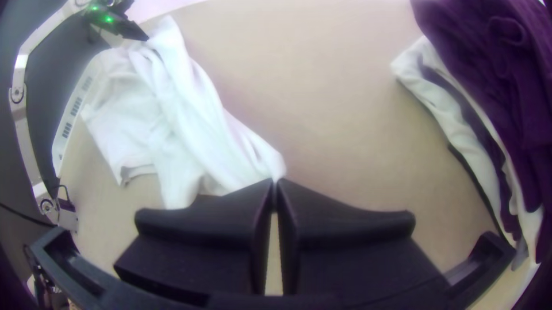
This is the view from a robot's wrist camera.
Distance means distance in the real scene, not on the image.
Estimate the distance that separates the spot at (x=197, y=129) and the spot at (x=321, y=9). Straight line: 10.8in.
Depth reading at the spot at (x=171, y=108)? Looks like 9.1in.
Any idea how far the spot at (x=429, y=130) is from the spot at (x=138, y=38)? They're about 22.3in apart.
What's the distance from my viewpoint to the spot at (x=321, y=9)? Around 11.2in.
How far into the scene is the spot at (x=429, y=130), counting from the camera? That's 6.6in.
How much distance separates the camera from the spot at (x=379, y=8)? It's about 10.1in away.
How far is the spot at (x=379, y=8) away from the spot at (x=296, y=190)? Estimated: 13.5in.
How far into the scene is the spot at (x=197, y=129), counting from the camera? Looks like 8.1in.
